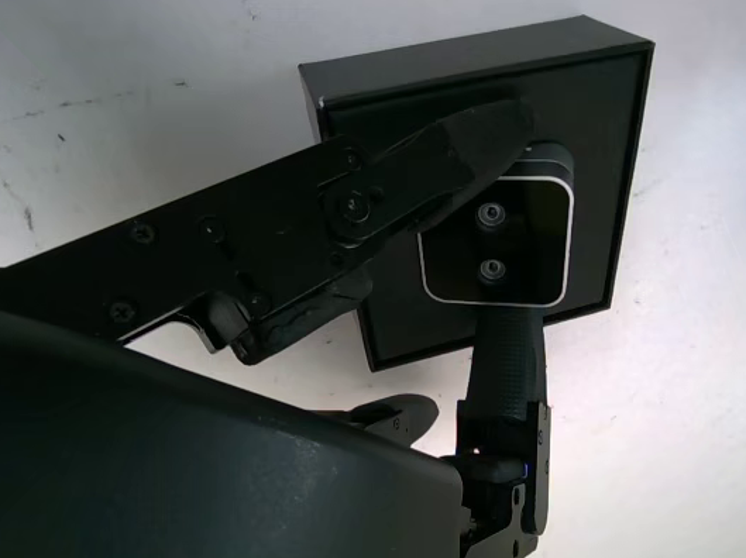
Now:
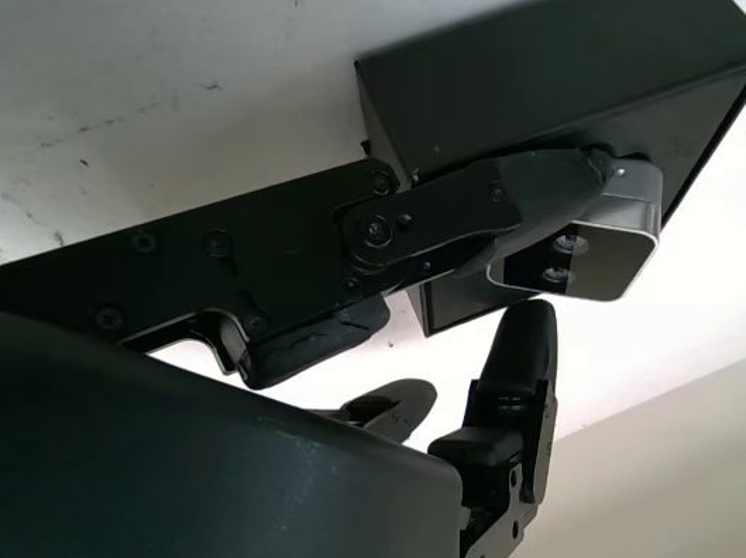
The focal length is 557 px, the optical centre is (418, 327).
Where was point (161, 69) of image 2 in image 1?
[135, 56]
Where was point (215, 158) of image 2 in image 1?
[178, 154]
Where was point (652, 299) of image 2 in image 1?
[657, 430]
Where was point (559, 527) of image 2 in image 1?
out of view
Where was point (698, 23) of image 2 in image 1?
[589, 34]
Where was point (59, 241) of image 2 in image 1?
[28, 220]
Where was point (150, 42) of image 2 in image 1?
[127, 30]
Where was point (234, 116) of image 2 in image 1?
[196, 113]
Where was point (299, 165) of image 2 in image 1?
hidden
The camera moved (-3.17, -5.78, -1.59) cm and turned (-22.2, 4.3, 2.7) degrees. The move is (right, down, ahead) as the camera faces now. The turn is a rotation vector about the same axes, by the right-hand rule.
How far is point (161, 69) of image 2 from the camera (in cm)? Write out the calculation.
In image 1: (135, 56)
Lens distortion: small
Corrected for the turn = (135, 56) rotated by (22.2, -4.3, -2.7) degrees = (-58, -300)
Shift in y = -300 - 69 = -369 px
Pixels from centre = -300 - 327 = -627 px
Depth = (focal length * move down - pixels from centre * move ahead) / shift = (557 * (-5.78) - (-627) * (-1.59)) / (-369) = (-3219.46 - 996.93) / (-369) = -4216.39 / (-369) = 11.4 cm
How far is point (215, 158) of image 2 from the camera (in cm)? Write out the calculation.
In image 1: (178, 154)
Lens distortion: small
Corrected for the turn = (178, 154) rotated by (22.2, -4.3, -2.7) degrees = (45, -129)
Shift in y = -129 - 158 = -287 px
Pixels from centre = -129 - 327 = -456 px
Depth = (focal length * move down - pixels from centre * move ahead) / shift = (557 * (-5.78) - (-456) * (-1.59)) / (-287) = (-3219.46 - 725.04) / (-287) = -3944.5 / (-287) = 13.7 cm
